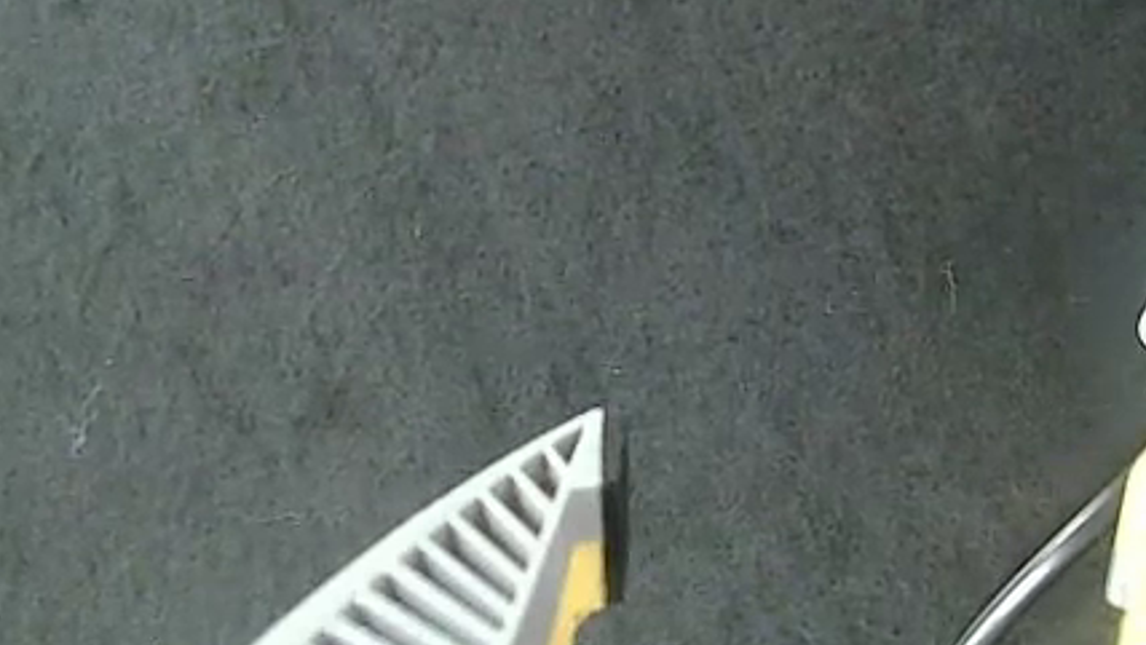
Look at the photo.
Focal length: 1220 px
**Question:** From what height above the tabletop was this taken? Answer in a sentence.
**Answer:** The camera is 9.1 inches above the tabletop.

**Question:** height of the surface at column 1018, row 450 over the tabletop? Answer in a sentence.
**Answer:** Relative to the tabletop, the height of the surface at column 1018, row 450 is 0.0 inches.

